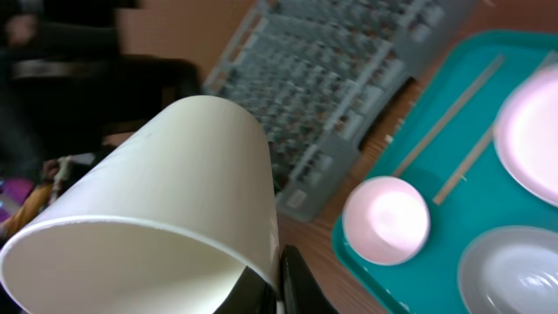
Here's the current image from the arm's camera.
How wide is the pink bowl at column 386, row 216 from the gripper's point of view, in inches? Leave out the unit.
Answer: 4.6
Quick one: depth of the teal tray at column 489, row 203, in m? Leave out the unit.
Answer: 0.351
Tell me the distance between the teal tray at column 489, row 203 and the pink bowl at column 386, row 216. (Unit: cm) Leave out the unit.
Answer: 12.6
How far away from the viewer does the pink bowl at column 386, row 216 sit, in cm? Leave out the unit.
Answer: 41.1
